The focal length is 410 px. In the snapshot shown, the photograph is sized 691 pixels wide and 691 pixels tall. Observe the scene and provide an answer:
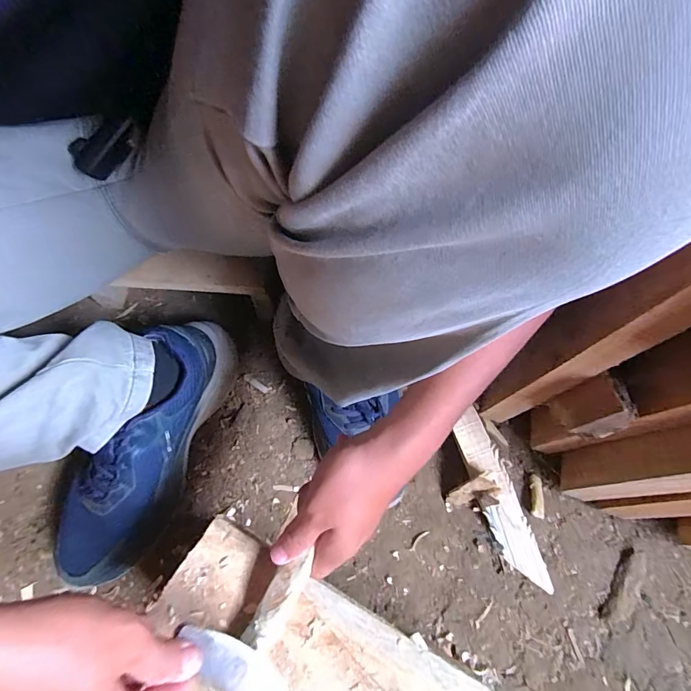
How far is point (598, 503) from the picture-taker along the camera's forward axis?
464 millimetres

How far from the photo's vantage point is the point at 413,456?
27.2cm

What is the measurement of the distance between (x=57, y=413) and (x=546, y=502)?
509 millimetres

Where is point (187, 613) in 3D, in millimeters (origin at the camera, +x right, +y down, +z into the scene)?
(-121, 204, 316)

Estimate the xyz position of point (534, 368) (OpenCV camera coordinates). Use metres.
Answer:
(0.177, 0.021, 0.389)

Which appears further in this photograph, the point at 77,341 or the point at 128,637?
the point at 77,341

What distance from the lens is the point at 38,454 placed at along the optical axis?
0.376m

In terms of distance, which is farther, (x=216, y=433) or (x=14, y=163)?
(x=216, y=433)

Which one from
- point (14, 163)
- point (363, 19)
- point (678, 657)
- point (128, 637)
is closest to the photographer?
point (363, 19)

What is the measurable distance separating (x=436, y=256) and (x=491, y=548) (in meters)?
0.444

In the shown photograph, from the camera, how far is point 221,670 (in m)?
0.270

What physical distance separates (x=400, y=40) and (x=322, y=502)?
25.8cm

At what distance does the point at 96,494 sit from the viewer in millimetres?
414

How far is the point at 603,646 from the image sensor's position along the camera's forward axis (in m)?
0.422

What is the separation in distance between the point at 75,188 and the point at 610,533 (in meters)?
0.622

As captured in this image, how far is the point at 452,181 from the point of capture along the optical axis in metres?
0.091

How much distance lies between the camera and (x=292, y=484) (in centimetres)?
48.4

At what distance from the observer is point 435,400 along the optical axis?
0.856 feet

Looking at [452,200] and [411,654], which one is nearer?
[452,200]

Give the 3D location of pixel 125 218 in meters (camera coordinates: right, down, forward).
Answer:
(-0.183, -0.106, 0.345)

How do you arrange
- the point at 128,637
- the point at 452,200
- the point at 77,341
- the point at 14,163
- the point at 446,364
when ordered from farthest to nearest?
the point at 77,341 > the point at 14,163 > the point at 128,637 > the point at 446,364 > the point at 452,200

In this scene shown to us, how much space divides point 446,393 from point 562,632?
0.354m

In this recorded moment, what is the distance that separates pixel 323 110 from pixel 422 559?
475 millimetres
